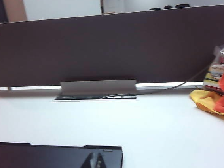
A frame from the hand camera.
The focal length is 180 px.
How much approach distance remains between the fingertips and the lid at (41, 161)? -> 20.6 cm forward.
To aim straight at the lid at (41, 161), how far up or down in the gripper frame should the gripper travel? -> Target offset 30.5 cm down.
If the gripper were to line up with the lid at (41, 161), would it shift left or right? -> Left for the lid at (41, 161).
